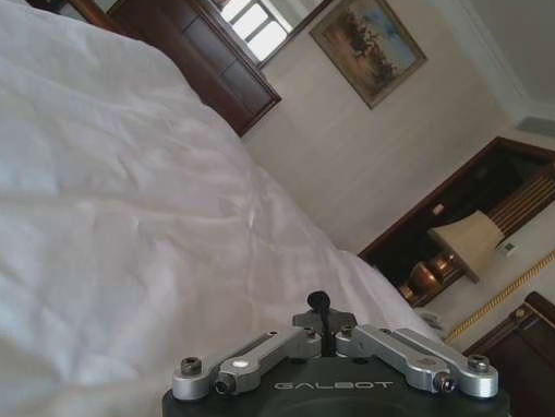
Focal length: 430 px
depth of the surface at (x=510, y=123): 3.69 metres
further back: the surface at (x=190, y=21) or the surface at (x=337, y=33): The surface at (x=337, y=33)
viewer distance to the surface at (x=193, y=348): 0.35 metres
the surface at (x=191, y=308) or the surface at (x=433, y=83) nearer camera: The surface at (x=191, y=308)
point-to-point distance the surface at (x=191, y=308)–the surface at (x=86, y=217): 0.12 metres
the surface at (x=86, y=217) range from camera: 0.35 metres
